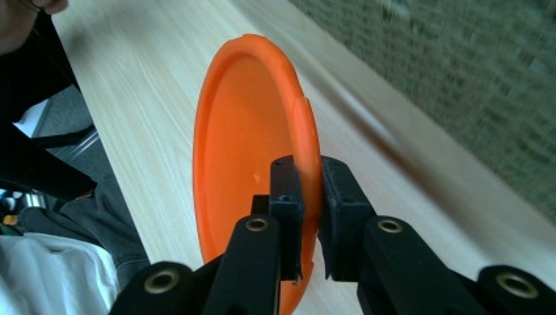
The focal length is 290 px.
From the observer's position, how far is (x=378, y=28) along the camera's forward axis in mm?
186

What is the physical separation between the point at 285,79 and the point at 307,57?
16.9 cm

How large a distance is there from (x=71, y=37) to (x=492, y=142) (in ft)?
1.657

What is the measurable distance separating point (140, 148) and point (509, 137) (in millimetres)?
296

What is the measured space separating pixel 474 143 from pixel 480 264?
7.3 cm

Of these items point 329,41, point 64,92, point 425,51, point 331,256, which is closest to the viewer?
point 331,256

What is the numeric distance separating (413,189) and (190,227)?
0.178 meters

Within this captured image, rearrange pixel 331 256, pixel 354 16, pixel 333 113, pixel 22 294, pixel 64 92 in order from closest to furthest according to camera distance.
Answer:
pixel 331 256 < pixel 354 16 < pixel 333 113 < pixel 22 294 < pixel 64 92

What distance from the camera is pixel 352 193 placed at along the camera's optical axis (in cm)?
7.7

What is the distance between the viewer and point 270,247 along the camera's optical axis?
0.062 metres

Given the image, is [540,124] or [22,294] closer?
[540,124]

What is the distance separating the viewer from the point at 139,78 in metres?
0.324

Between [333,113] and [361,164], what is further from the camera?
[333,113]

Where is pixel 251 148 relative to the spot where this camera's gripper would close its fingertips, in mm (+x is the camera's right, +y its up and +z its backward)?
(-26, 12, -68)

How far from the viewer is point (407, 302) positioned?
0.048 m

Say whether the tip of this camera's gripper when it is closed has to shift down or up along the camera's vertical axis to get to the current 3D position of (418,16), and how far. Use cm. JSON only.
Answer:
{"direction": "up", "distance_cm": 8.0}

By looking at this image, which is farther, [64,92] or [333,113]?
[64,92]

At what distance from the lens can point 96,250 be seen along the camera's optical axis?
1.114ft

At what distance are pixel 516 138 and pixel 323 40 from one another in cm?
16.9

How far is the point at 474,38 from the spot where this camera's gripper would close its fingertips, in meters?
0.101

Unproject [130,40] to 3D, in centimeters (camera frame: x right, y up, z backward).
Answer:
(-18.4, 14.7, -35.4)

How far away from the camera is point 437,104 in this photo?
0.186 meters

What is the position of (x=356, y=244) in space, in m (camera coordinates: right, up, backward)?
(0.020, -0.023, -0.074)

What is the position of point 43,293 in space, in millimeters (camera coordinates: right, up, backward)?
(-244, -142, -295)

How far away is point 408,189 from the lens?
195 millimetres

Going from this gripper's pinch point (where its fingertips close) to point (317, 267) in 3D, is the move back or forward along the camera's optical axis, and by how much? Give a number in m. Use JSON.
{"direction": "forward", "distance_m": 0.087}

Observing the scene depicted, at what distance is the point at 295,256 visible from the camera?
77 millimetres
